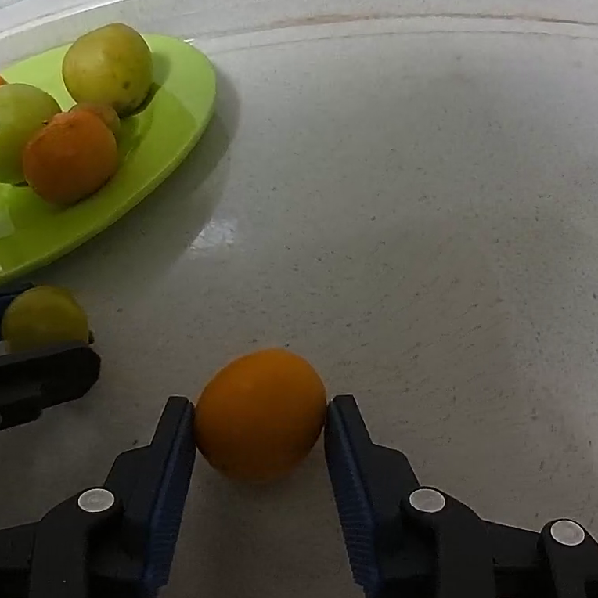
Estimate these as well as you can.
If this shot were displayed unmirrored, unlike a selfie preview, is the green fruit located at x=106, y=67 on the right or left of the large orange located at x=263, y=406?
Left.
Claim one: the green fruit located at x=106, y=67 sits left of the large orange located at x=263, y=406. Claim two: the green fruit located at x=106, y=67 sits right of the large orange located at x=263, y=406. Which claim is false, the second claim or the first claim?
The second claim.
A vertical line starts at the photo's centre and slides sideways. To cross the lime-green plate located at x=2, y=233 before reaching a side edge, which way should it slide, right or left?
Left.
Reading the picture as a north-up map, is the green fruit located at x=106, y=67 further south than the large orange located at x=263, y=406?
No.
